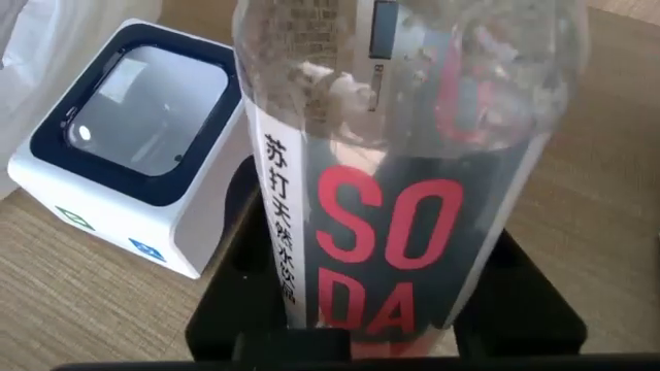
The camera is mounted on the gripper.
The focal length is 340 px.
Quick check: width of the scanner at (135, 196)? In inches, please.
about 3.7 in
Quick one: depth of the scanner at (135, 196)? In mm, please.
about 141 mm
